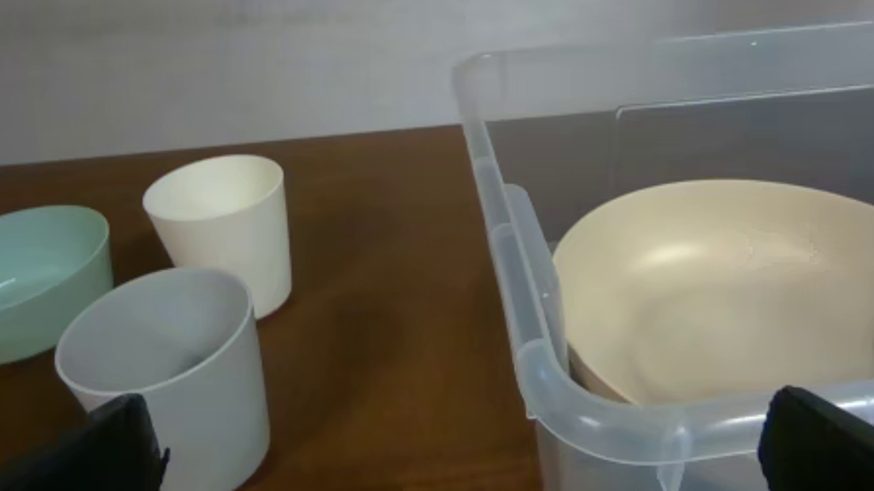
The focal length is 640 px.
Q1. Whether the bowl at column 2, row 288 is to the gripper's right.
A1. nope

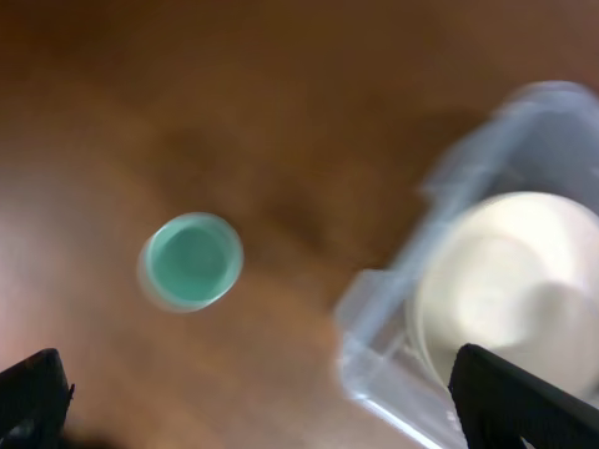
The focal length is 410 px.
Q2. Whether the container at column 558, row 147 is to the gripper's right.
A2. yep

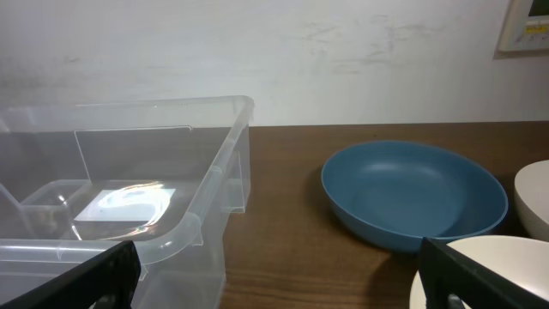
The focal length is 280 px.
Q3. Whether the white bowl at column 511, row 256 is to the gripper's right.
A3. yep

